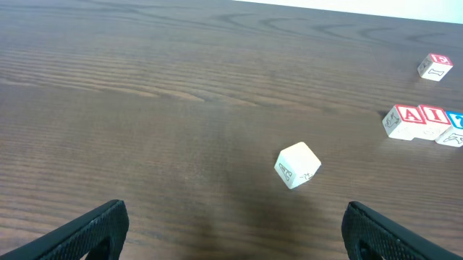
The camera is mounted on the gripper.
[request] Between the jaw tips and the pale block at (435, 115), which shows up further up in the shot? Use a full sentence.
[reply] In the shot, the pale block at (435, 115) appears further up.
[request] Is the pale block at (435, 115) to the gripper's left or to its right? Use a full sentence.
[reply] The pale block at (435, 115) is positioned to the gripper's right.
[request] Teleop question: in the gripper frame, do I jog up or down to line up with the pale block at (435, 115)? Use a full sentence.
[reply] In the end effector's frame, the vertical direction toward the pale block at (435, 115) is down.
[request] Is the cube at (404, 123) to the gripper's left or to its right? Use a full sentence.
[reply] The cube at (404, 123) is positioned to the gripper's right.
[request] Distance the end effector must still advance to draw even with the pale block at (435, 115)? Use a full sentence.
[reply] In the pointing direction, the distance still to close between the jaws and the pale block at (435, 115) is 19.1 cm.
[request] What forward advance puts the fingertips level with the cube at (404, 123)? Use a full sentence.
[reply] The remaining forward travel before the fingers are even with the cube at (404, 123) is 18.1 cm.
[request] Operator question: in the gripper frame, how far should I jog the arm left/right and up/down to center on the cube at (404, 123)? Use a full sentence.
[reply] To center the cube at (404, 123) on the tool axis, the gripper moves 20.2 cm right and 4.1 cm down.
